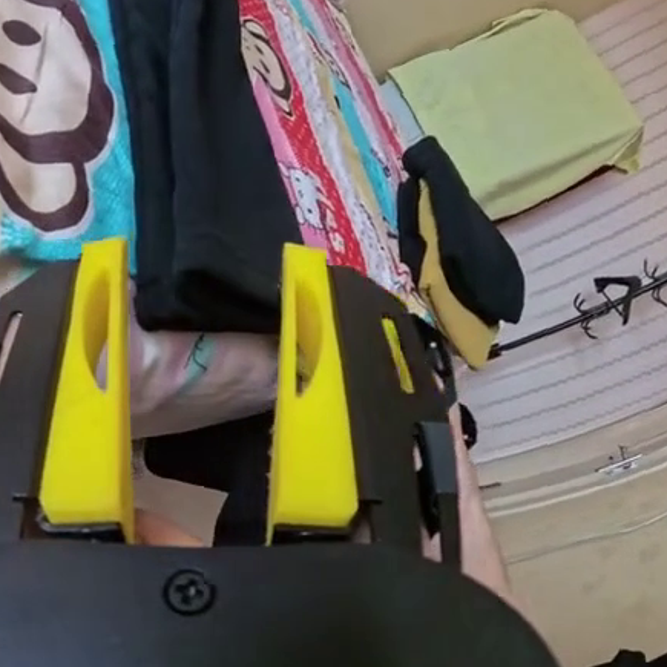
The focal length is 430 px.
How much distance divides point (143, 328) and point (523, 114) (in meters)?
2.59

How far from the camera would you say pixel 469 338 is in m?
0.88

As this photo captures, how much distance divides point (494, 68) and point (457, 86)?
0.27 m

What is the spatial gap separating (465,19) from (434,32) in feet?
0.70

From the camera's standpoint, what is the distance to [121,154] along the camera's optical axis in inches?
8.71

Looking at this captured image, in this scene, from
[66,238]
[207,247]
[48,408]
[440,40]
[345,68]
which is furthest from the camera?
[440,40]

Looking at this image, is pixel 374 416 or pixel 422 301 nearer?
pixel 374 416

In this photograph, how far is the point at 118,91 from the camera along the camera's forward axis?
0.763ft

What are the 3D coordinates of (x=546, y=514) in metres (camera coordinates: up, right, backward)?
(-0.732, 0.883, -1.625)

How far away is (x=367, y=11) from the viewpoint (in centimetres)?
188.5

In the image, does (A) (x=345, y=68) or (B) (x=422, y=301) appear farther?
(A) (x=345, y=68)

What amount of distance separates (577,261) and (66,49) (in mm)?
2881

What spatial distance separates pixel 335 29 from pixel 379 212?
93.6cm

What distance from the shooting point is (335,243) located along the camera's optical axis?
19.12 inches

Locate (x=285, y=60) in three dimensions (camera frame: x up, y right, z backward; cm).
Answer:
(46.3, -6.0, -64.4)

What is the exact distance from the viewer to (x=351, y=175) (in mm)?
703

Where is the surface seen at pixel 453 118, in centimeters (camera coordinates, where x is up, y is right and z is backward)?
(116.7, 73.8, -226.6)

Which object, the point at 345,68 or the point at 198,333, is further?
the point at 345,68

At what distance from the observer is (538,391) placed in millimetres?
2668

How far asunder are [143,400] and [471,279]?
68.7 cm

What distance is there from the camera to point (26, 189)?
156 mm

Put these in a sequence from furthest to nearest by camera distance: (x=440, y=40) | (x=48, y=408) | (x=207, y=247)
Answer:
(x=440, y=40)
(x=207, y=247)
(x=48, y=408)

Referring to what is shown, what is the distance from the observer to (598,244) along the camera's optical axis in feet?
8.06
